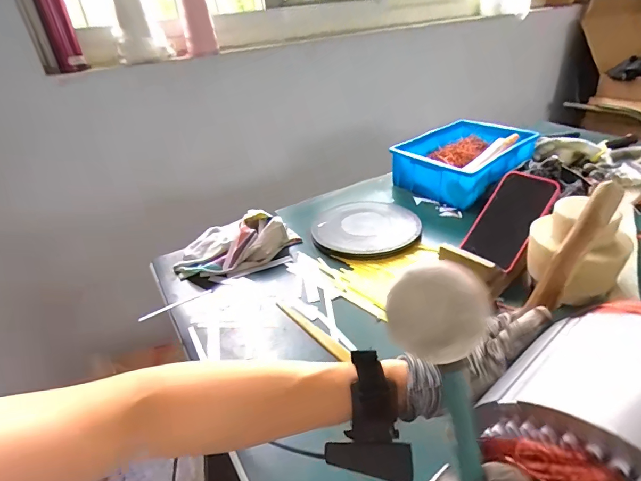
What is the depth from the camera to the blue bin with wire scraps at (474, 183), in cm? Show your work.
Edges: (391, 146), (512, 170)
Actual size across the line of sight ≈ 27.5 cm
Size in the image = √((512 − 391)² + (170 − 146)²) = 123 px
Focal length ≈ 390 px
Distance from the camera = focal length × actual size ÷ size in the image = 390 × 27.5 ÷ 123 = 87.2 cm
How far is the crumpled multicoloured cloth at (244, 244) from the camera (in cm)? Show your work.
Edges: (175, 274), (286, 224)
Actual size across the line of sight ≈ 20.7 cm
Size in the image = √((286 − 175)² + (274 − 224)²) = 122 px
Distance from the camera = focal length × actual size ÷ size in the image = 390 × 20.7 ÷ 122 = 66.2 cm
